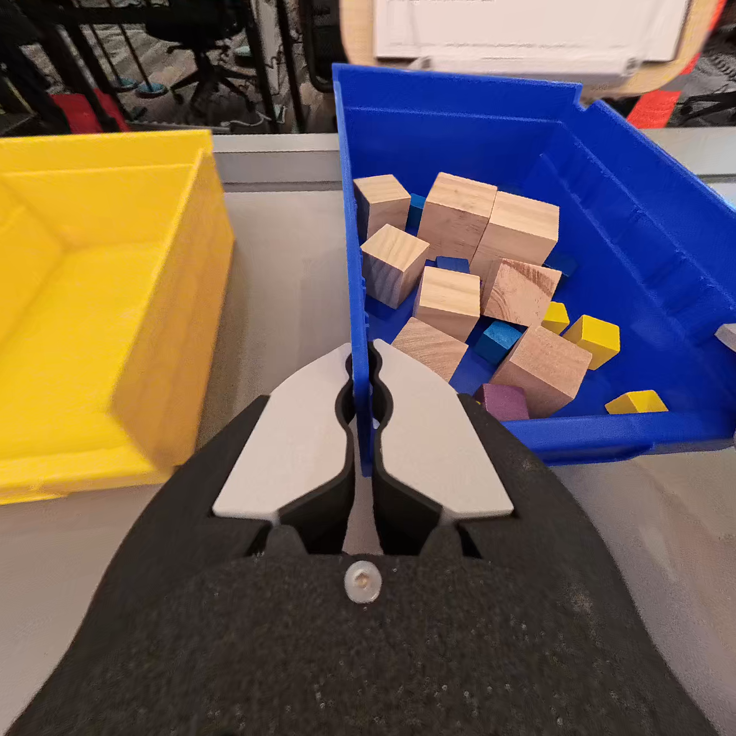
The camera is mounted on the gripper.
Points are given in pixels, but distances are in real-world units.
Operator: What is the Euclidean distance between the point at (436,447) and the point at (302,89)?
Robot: Roughly 134.0 inches.
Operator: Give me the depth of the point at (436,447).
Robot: Maybe 3.1 inches.
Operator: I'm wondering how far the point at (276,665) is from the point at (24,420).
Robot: Roughly 12.4 inches.
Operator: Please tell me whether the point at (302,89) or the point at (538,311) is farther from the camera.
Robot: That's the point at (302,89).
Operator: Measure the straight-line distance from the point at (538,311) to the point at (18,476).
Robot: Best guess: 12.5 inches.
